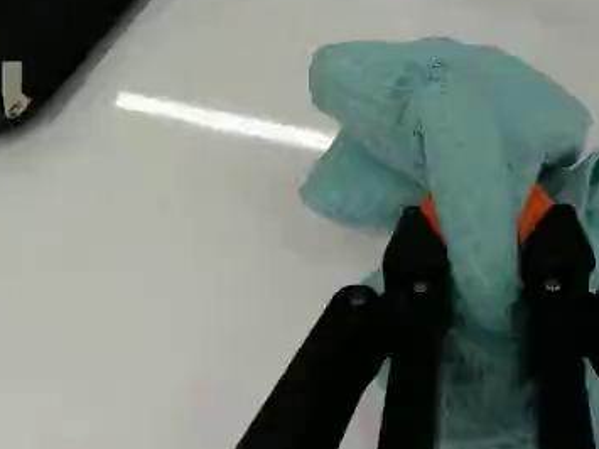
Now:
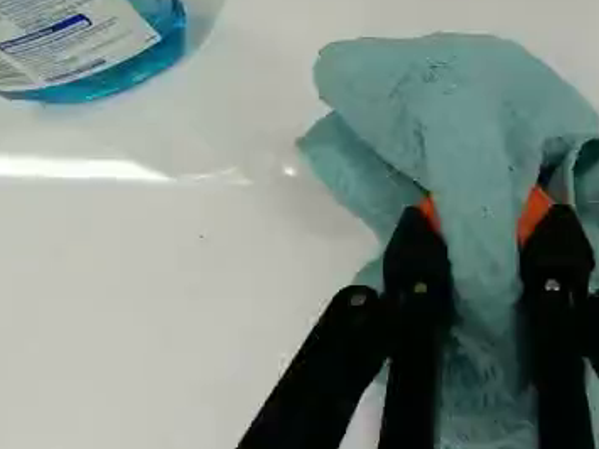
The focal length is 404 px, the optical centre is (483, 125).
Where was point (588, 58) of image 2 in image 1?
out of view
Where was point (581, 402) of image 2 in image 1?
on the gripper
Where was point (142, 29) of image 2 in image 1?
out of view
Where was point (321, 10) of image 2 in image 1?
out of view
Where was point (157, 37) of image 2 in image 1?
out of view
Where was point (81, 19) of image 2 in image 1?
out of view
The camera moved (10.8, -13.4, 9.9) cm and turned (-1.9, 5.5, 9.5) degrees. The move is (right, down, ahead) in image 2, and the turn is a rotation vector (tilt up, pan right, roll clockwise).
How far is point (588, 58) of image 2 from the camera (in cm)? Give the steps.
Match in image 1: out of view, so can't triangulate
Depth ~ 26.0 cm
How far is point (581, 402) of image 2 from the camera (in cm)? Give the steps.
Match in image 1: it moves with the camera, so can't triangulate
Depth ~ 9.5 cm
